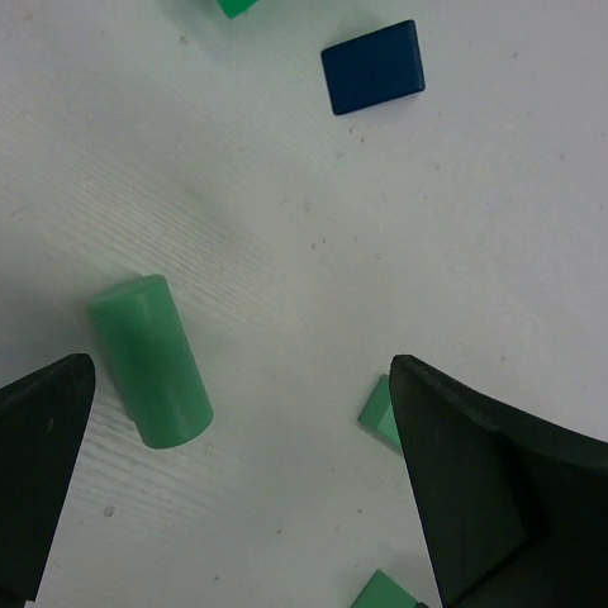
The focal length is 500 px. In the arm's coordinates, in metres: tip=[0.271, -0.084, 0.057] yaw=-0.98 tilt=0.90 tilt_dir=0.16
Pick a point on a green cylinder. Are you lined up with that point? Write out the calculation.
Green cylinder: pixel (136, 317)
Where the gripper would land if lowered straight down: (194, 371)
Error right in the picture ≈ -0.022 m
Error up in the picture ≈ 0.021 m
Picture right, in the arm's axes = (cos(yaw), sin(yaw)) = (cos(-0.98), sin(-0.98)) = (0.557, -0.830)
Picture up, in the arm's axes = (-sin(yaw), cos(yaw)) = (0.830, 0.557)
Move = error right × picture right + error up × picture up = -0.022 × (0.557, -0.830) + 0.021 × (0.830, 0.557) = (0.005, 0.030) m
Goal = tip + move = (0.271, -0.084) + (0.005, 0.030) = (0.276, -0.054) m
Distance to move = √(0.005² + 0.030²) = 0.030 m
Lined up (within 0.02 m)? 0.030 ≥ 0.02, so no
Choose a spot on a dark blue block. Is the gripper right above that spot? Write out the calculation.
Dark blue block: pixel (375, 69)
Where the gripper would land if lowered straight down: (194, 371)
Error right in the picture ≈ 0.085 m
Error up in the picture ≈ 0.126 m
Picture right, in the arm's axes = (cos(yaw), sin(yaw)) = (cos(-0.98), sin(-0.98)) = (0.557, -0.830)
Picture up, in the arm's axes = (-sin(yaw), cos(yaw)) = (0.830, 0.557)
Move = error right × picture right + error up × picture up = 0.085 × (0.557, -0.830) + 0.126 × (0.830, 0.557) = (0.152, 0.000) m
Goal = tip + move = (0.271, -0.084) + (0.152, 0.000) = (0.423, -0.084) m
Distance to move = √(0.152² + 0.000²) = 0.152 m
Lined up (within 0.02 m)? 0.152 ≥ 0.02, so no
